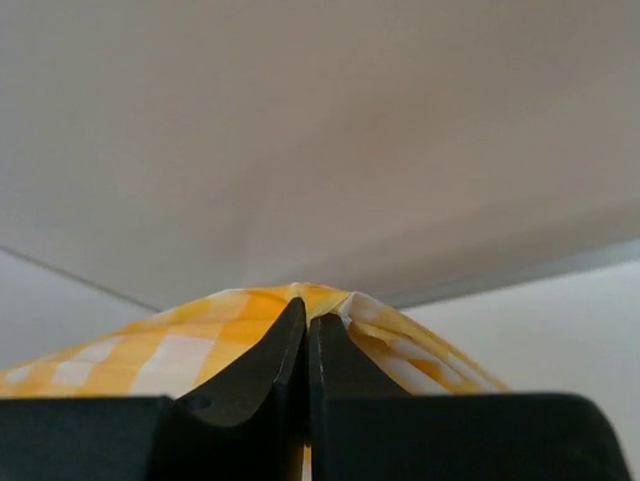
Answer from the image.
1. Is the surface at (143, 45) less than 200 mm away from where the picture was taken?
no
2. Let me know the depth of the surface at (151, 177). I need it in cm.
49.7 cm
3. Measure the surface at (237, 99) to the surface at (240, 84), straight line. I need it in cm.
1.7 cm
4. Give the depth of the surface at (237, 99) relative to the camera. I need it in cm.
37.9 cm
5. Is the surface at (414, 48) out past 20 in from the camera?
no
